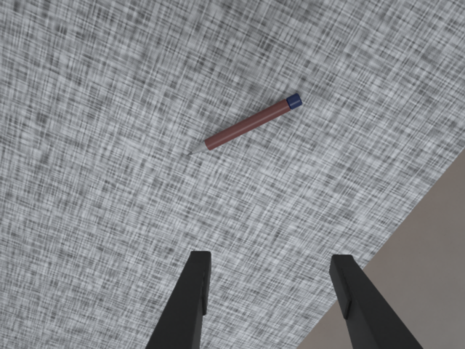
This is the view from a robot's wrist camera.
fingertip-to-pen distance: 0.14 meters.
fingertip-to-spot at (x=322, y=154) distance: 0.16 meters.
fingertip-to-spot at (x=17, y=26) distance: 0.24 meters.
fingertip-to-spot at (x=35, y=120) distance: 0.23 meters.
